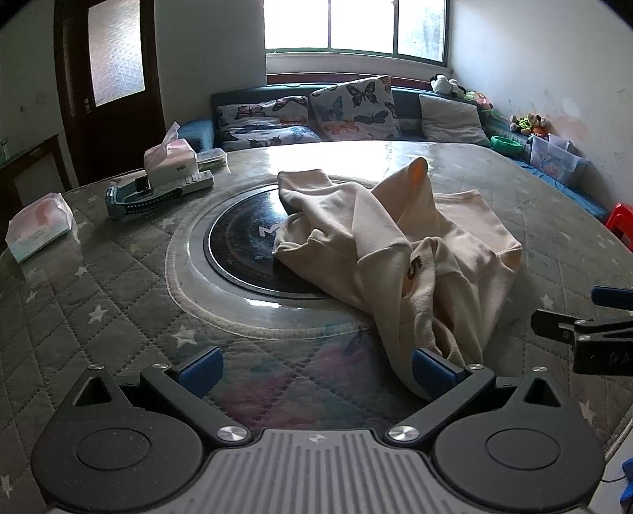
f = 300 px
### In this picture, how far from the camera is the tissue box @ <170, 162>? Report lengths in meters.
Close to 0.407 meters.

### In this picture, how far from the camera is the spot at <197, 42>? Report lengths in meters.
Close to 1.404 meters.

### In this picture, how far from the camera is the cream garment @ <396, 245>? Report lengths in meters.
Close to 0.212 meters.

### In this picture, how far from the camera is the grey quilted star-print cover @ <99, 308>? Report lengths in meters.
Close to 0.229 meters.

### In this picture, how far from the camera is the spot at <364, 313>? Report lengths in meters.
Close to 0.231 meters.

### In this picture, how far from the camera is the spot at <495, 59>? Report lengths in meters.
Close to 1.795 meters.

